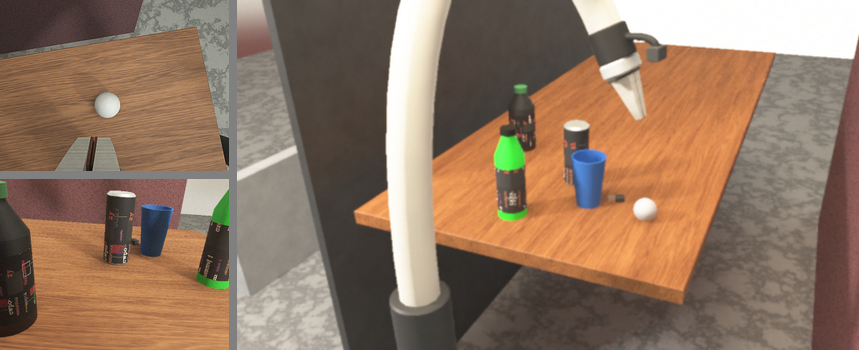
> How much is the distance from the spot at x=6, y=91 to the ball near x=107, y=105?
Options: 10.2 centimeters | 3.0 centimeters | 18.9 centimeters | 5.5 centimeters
18.9 centimeters
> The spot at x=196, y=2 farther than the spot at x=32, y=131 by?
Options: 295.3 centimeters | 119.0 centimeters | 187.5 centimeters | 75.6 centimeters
75.6 centimeters
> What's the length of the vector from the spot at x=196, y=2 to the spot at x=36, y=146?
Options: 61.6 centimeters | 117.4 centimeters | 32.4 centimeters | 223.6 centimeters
117.4 centimeters
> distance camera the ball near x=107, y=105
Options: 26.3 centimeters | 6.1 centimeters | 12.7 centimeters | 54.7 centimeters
26.3 centimeters
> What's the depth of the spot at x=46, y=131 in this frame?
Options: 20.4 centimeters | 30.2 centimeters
30.2 centimeters
